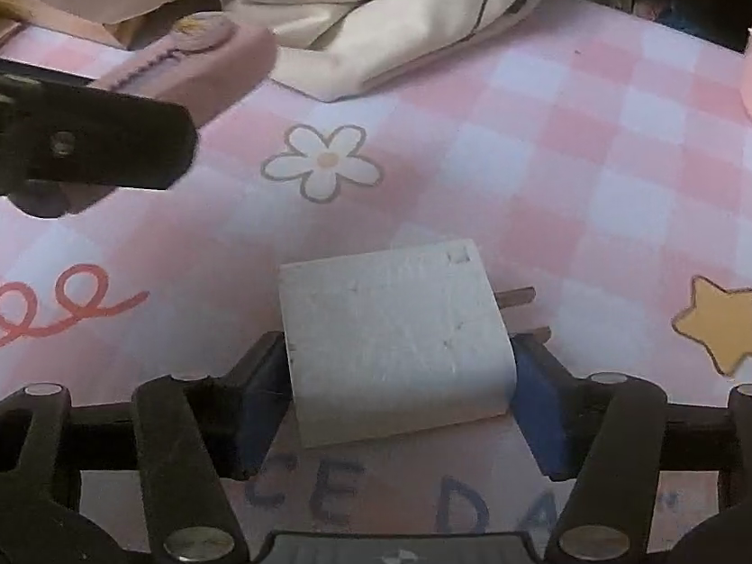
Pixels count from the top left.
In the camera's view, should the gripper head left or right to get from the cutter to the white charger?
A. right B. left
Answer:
A. right
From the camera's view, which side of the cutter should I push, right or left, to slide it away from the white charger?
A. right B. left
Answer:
A. right
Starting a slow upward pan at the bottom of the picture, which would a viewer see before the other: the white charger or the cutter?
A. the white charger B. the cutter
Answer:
A. the white charger
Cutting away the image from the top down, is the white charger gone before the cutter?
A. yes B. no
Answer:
B. no
